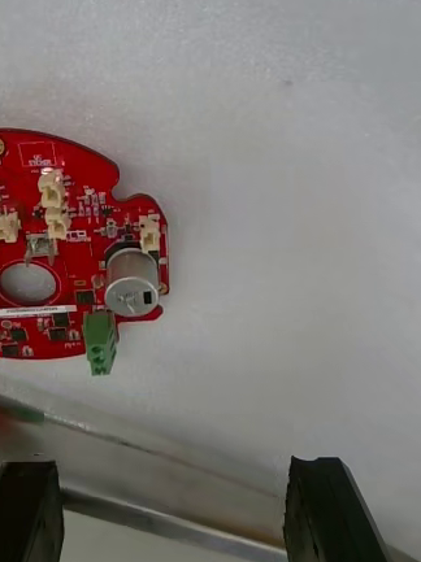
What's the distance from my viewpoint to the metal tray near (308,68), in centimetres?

Roughly 14.9 cm.

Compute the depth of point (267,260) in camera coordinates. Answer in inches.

Roughly 7.2 in.

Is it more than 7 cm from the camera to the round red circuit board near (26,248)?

Yes.

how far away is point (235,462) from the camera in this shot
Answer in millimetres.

Roughly 233 mm.

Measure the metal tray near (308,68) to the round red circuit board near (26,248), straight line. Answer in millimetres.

Roughly 101 mm.

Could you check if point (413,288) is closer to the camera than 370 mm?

Yes.

